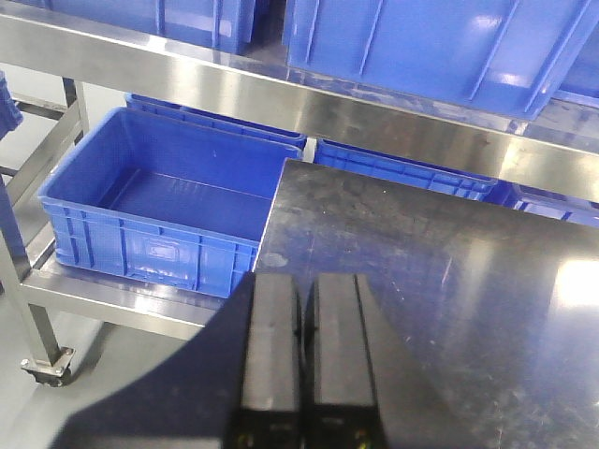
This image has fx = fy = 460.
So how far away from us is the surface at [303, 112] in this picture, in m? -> 0.51 m.
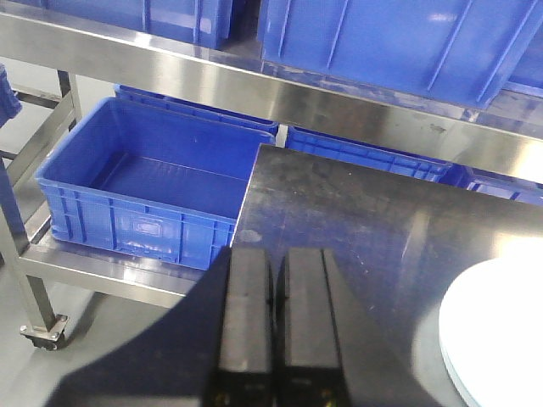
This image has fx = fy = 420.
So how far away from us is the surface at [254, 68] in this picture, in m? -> 0.50 m.
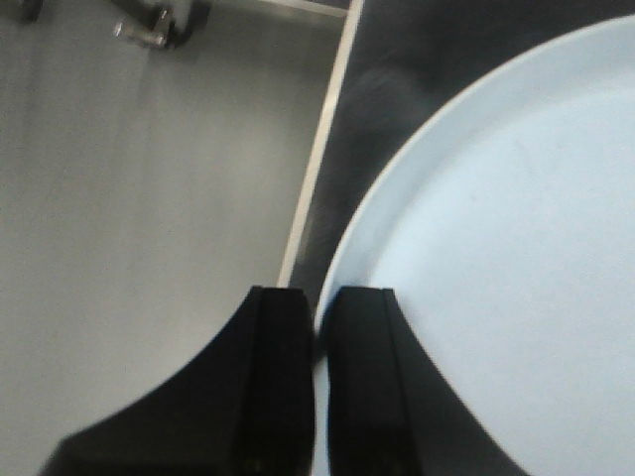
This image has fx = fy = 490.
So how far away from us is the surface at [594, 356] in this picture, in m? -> 0.15 m.
